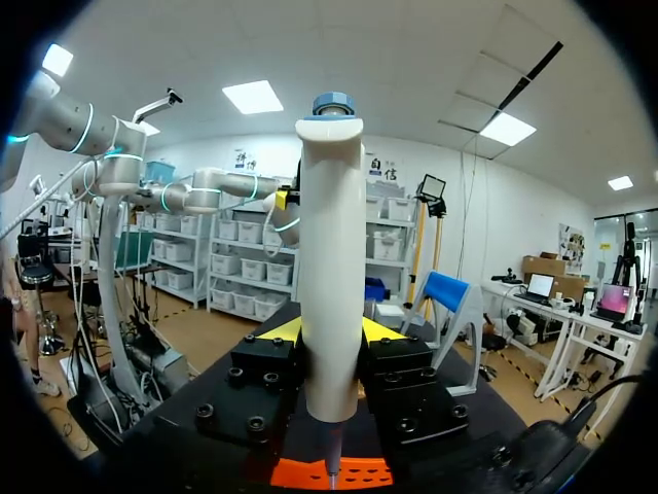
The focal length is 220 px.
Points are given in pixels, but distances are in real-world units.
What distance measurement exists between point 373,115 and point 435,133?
857mm

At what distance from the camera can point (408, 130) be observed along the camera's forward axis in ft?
8.001

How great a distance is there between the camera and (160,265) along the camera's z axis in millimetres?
2706

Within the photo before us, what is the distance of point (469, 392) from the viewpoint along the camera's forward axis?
33.7cm

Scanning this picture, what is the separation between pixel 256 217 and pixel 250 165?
832mm

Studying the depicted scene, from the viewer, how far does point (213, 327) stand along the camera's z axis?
1.989m

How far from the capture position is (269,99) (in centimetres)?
202.8

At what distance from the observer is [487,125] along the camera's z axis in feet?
5.827

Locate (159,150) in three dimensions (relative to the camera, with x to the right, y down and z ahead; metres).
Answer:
(-3.634, -1.886, 3.155)

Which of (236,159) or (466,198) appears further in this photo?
(236,159)

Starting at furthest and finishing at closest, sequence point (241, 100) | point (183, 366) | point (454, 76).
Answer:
point (241, 100) → point (454, 76) → point (183, 366)

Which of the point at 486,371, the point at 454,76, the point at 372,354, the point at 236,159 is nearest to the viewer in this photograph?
the point at 372,354

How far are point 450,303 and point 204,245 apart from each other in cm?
299.7

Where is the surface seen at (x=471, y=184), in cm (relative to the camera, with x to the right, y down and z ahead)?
(197.2, -80.6, 258.6)

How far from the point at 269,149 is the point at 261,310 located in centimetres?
220.9

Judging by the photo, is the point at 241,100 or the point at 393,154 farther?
the point at 393,154

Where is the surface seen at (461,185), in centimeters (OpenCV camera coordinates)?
(178.8, -77.5, 260.4)

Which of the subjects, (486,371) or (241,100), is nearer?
(486,371)

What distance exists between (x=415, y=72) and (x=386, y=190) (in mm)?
1564

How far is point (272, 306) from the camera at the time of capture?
2.220 m

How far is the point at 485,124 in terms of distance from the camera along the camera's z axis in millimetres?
1797

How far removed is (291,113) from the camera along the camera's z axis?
2396 mm

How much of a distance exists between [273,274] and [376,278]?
1.262 meters
